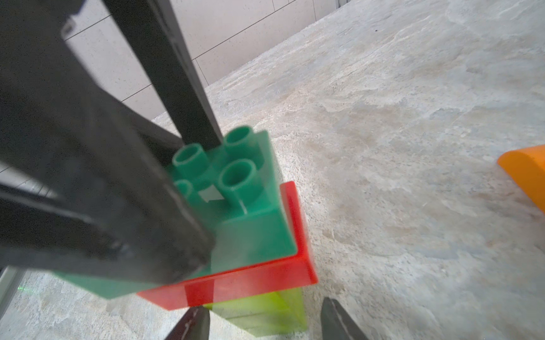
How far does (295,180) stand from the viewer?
198 millimetres

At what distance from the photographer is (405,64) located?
26.6cm

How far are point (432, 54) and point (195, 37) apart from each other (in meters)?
0.453

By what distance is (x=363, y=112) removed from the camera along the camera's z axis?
0.761 feet

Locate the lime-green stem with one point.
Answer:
(267, 318)

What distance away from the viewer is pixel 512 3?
27.3 centimetres

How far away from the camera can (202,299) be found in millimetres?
72

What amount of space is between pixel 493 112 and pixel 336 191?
0.133 m

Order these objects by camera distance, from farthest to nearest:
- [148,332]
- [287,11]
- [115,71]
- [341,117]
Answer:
[287,11] > [115,71] > [341,117] > [148,332]

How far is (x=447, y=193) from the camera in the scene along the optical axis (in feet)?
0.470

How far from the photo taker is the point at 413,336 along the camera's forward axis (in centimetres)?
9.9

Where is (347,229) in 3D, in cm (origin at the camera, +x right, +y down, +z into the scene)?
(5.2, 3.9, 14.8)

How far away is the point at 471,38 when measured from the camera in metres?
0.255

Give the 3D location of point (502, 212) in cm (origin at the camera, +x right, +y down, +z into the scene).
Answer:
(13.1, 2.3, 12.6)

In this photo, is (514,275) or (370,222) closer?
(514,275)

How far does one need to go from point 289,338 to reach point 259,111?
10.43 inches

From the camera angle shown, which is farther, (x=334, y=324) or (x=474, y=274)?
(x=474, y=274)

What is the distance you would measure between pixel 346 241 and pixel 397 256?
0.097 ft
